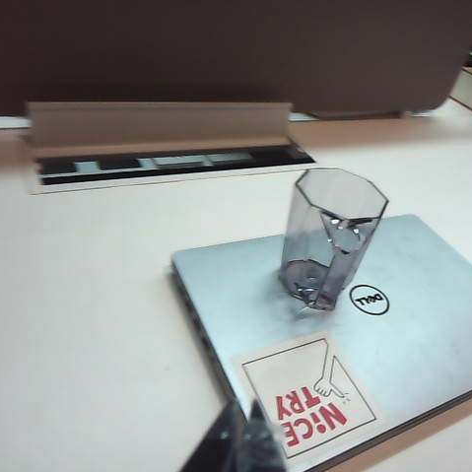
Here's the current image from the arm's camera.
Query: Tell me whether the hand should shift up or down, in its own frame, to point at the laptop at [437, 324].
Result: Move down.
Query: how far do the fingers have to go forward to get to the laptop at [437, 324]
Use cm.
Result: Roughly 27 cm ahead of the tips.
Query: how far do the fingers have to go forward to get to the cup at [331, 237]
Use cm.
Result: Roughly 24 cm ahead of the tips.
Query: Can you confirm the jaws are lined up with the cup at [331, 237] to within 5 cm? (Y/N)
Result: N
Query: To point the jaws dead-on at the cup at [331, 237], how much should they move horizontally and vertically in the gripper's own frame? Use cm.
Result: Move the gripper 4 cm to the right and 9 cm down.
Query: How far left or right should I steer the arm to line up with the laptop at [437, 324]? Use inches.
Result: Should be 6 in to the right.
